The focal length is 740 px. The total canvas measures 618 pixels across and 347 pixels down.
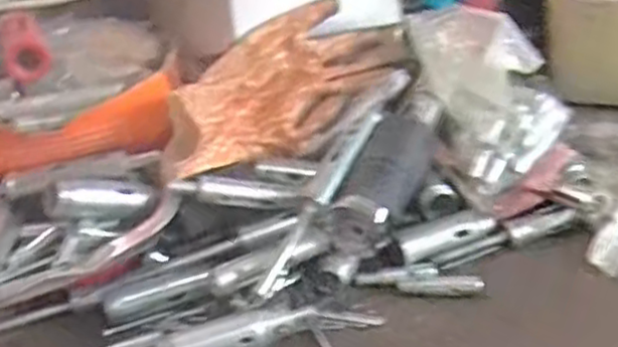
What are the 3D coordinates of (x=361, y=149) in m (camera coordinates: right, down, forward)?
(0.037, -0.017, 0.519)

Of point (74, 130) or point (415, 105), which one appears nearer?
point (74, 130)

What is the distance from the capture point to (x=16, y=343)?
1.557 ft

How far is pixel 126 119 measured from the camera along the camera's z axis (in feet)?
1.66

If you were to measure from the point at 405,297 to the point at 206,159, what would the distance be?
0.17 metres

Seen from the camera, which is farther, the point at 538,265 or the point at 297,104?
the point at 297,104

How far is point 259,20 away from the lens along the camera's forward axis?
563 mm

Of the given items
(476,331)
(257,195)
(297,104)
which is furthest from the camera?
(297,104)

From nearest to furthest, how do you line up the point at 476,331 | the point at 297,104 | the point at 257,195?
1. the point at 476,331
2. the point at 257,195
3. the point at 297,104

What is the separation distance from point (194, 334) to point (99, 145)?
0.15m

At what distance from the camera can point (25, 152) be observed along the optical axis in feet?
1.55

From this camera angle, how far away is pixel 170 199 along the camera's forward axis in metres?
0.48

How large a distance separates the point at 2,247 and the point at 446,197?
295 mm

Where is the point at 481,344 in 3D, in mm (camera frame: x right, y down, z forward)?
(103, 102, 440)

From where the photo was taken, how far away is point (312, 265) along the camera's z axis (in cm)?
49.3

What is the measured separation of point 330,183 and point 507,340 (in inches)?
5.87

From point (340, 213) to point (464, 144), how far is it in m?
0.12

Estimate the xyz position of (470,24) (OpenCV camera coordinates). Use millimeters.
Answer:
(122, -112, 555)

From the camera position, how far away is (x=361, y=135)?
52.8cm

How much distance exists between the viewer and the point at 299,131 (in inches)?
21.40

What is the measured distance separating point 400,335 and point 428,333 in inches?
0.68

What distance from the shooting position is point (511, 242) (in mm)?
503

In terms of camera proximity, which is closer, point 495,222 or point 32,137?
point 32,137
